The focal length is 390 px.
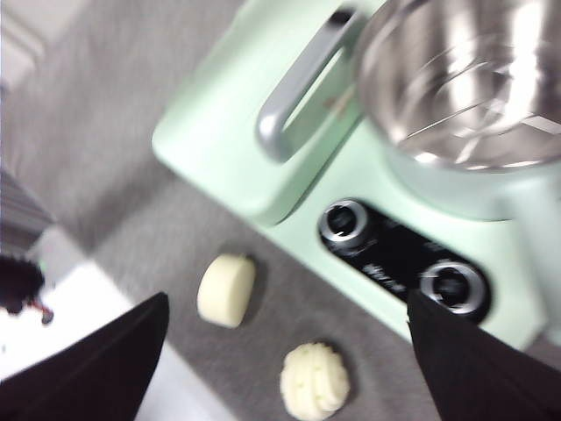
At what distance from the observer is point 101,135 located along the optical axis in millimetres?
554

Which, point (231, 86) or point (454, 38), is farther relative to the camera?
point (231, 86)

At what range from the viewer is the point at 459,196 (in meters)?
0.242

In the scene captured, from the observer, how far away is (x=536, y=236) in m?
0.200

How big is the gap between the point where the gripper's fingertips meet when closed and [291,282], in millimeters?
251

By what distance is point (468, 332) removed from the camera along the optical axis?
0.304ft

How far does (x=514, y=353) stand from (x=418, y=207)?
21.9 centimetres

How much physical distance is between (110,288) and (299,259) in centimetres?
25.2

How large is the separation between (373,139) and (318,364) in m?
0.185

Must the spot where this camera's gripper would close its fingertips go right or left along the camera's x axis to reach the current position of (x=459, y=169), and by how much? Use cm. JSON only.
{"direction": "right", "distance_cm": 9.0}

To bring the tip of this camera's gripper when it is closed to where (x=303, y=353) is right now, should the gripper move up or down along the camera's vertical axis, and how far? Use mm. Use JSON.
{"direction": "down", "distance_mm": 87}

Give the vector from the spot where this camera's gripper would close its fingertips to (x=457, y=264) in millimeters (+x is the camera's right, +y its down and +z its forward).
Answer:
(107, 5, 130)

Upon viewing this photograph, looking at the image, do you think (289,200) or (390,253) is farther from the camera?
(289,200)

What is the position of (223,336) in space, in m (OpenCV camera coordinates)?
(-0.061, 0.121, 0.377)

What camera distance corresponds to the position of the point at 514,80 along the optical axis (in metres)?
0.264

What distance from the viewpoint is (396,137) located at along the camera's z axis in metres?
0.228

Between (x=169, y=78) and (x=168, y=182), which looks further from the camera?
(x=169, y=78)

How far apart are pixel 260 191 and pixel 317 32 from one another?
128mm

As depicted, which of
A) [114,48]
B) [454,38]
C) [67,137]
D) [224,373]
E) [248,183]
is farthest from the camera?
[114,48]

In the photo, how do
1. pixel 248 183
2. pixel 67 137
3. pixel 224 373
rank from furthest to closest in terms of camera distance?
1. pixel 67 137
2. pixel 224 373
3. pixel 248 183

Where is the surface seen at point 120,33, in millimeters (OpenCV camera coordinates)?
(-266, -280, 632)

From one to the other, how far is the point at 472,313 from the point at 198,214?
0.294 metres

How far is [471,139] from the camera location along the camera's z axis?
26.9 centimetres

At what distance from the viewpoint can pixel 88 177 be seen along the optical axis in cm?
53.1

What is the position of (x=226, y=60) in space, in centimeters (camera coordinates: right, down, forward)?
(-5.9, -14.3, 38.2)

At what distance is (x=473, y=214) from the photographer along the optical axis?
0.263 m

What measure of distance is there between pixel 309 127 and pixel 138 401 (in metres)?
0.245
